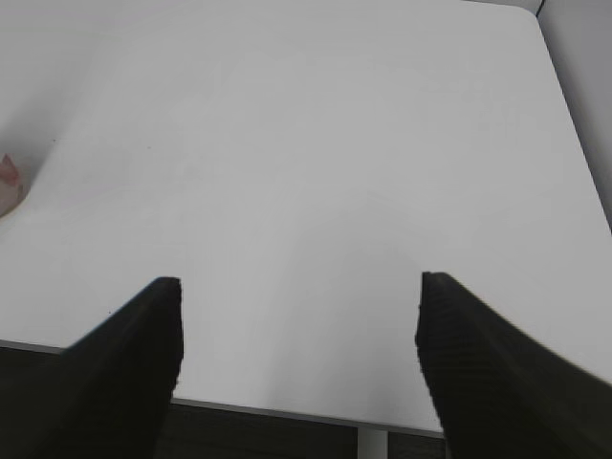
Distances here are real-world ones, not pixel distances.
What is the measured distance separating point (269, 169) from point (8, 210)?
9.03 inches

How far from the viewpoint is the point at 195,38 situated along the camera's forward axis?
1.855 feet

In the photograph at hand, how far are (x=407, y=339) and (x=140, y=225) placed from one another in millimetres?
245

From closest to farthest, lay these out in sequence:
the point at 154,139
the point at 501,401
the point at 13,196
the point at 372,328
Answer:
the point at 501,401 < the point at 372,328 < the point at 13,196 < the point at 154,139

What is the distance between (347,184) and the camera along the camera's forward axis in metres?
0.451

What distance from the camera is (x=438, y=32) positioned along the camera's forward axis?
0.602 meters

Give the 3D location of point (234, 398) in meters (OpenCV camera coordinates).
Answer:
(-0.052, 0.132, 0.334)

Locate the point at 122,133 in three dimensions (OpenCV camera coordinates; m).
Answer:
(-0.185, -0.079, 0.471)

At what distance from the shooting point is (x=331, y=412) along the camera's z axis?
1.089 ft

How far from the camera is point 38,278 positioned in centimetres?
37.8

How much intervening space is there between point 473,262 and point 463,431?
0.333 meters

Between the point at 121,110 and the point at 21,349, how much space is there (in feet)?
0.815

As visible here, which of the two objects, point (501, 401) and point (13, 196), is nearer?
point (501, 401)

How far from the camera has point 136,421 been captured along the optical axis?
9.0cm

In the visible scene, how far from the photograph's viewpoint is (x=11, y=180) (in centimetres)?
40.2

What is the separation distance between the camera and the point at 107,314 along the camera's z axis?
364 mm

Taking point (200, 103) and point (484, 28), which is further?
point (484, 28)

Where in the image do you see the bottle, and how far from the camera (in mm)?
[8, 186], 398 mm
